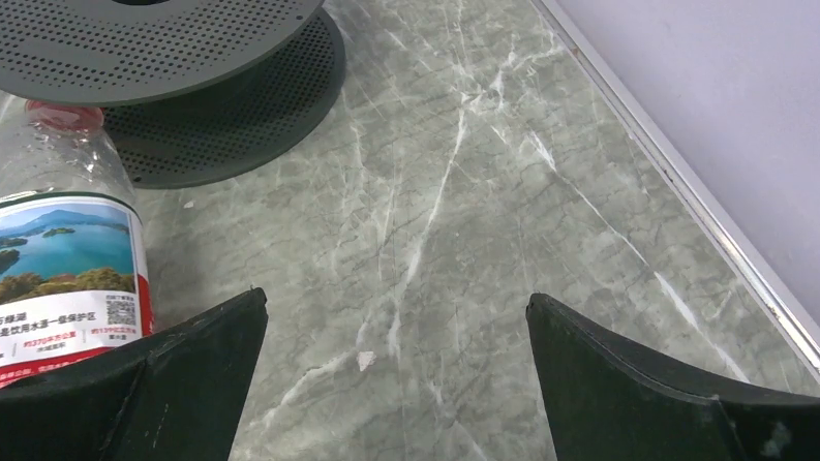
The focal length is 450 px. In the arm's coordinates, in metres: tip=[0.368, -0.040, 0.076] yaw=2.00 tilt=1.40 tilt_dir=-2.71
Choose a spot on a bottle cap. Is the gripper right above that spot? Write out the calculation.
Bottle cap: pixel (64, 118)
Spot straight below the gripper: (403, 361)
Gap right in the image ~ -0.171 m
Gap up in the image ~ 0.109 m
Image right, in the arm's axes = (cos(yaw), sin(yaw)) = (cos(2.00), sin(2.00)) = (-0.416, 0.909)
Image up, in the arm's axes = (-sin(yaw), cos(yaw)) = (-0.909, -0.416)
Move = gap right * image right + gap up * image up = -0.171 * (-0.416, 0.909) + 0.109 * (-0.909, -0.416) = (-0.028, -0.201) m
Goal = tip + move = (0.368, -0.040) + (-0.028, -0.201) = (0.340, -0.241) m
Distance to move = sqrt((-0.028)**2 + (-0.201)**2) = 0.203 m
Lined up (within 0.02 m)? 0.203 >= 0.02, so no
